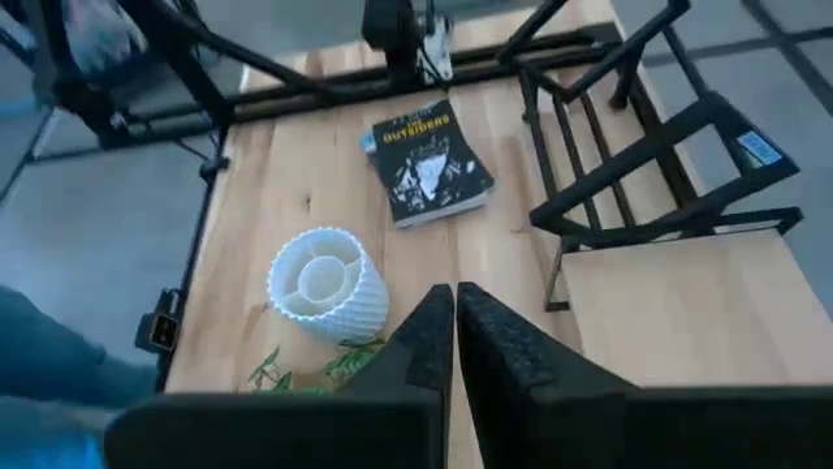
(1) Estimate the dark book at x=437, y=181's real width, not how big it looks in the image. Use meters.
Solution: 0.147 meters
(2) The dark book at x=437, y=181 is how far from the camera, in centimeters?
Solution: 64.5 centimeters
